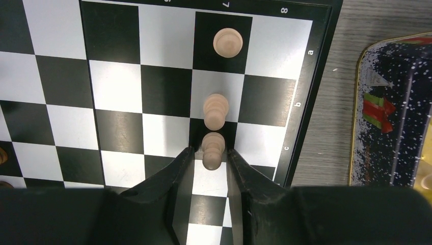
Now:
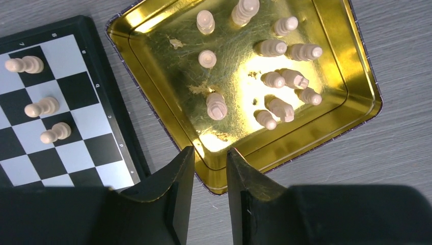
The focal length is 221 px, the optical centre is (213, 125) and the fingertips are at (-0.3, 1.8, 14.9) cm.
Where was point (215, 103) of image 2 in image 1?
out of view
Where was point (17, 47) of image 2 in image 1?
[216, 7]
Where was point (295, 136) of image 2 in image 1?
out of view
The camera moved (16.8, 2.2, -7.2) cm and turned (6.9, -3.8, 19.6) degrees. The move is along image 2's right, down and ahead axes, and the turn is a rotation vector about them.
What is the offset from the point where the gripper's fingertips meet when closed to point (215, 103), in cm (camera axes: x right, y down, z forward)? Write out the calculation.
Match in image 1: out of view, so can't triangulate
Depth ≈ 18.4 cm
Right of the camera = (x - centre x) · depth / focal length = (215 - 213) · 18.4 / 221 = 0.2 cm
Down from the camera = (y - centre y) · depth / focal length = (103 - 125) · 18.4 / 221 = -1.8 cm
From the fingertips = (right, down, depth) - fingertips = (0.2, -1.8, 18.4) - (-0.3, 1.8, 14.9) = (0.5, -3.6, 3.5) cm
Between the fingers? no
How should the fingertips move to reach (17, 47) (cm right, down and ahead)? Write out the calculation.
Match in image 1: (216, 7)
Lens distortion: small
Corrected for the turn = (216, 7) rotated by (-6.9, 3.8, -19.6) degrees = (197, 42)
Disparity in x = 197 - 17 = 180 px
Pixels from centre = 197 - 213 = -16 px
Depth = (focal length · move right - pixels from centre · move ahead) / disparity = (221 · 16.8 - (-16) · (-7.2)) / 180 = (3712.8 - 115.2) / 180 = 3597.6 / 180 = 20.0 cm
Right of the camera ≈ -17.9 cm
Down from the camera ≈ -7.1 cm
From the fingertips = (right, down, depth) - fingertips = (-17.9, -7.1, 20.0) - (-0.3, 1.8, 14.9) = (-17.6, -8.9, 5.1) cm
Between the fingers? no
